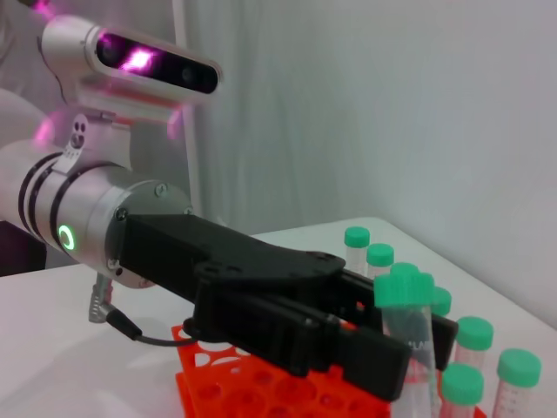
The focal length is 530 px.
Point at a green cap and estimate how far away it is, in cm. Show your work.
Position in the image: (519, 367)
Edge pixels: (516, 386), (523, 350)
Span in pixels = sqrt((523 - 516)^2 + (386 - 350)^2) = 37 px
Real span: about 2.0 cm
Distance = focal length * real span / span in pixels = 530 * 2.0 / 37 = 28.6 cm
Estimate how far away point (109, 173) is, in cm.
26.4
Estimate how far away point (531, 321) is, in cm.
54.5
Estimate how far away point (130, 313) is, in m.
0.541
